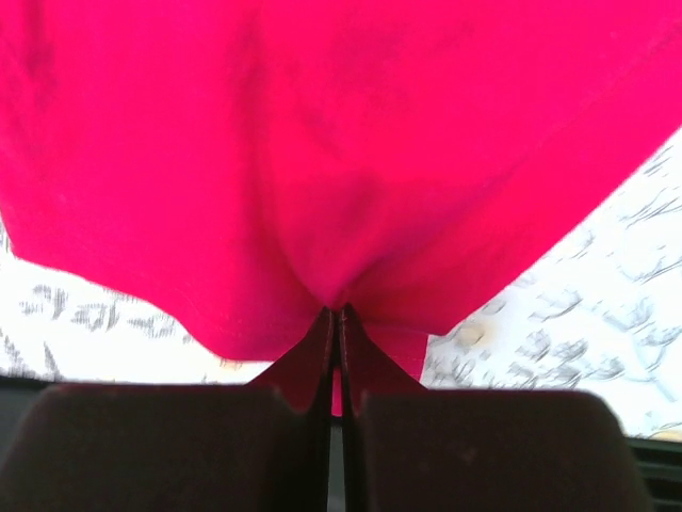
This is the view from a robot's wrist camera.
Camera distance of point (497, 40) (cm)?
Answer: About 10 cm
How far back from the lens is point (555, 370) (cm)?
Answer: About 15 cm
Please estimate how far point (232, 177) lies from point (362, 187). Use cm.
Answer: About 4 cm
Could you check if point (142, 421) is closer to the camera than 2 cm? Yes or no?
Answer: No
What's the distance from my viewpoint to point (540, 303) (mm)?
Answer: About 138 mm
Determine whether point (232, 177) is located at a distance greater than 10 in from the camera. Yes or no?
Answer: No
